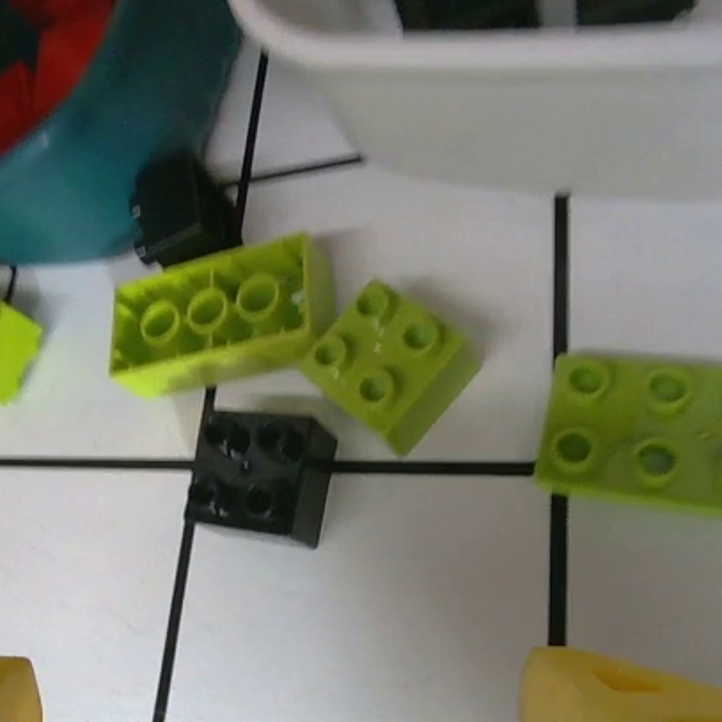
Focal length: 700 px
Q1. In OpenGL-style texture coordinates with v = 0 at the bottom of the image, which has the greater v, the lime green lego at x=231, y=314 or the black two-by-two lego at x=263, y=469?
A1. The lime green lego.

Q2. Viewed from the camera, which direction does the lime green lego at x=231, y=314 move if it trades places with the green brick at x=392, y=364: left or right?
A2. Right.

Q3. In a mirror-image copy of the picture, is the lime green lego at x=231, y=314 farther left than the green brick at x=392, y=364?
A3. No.

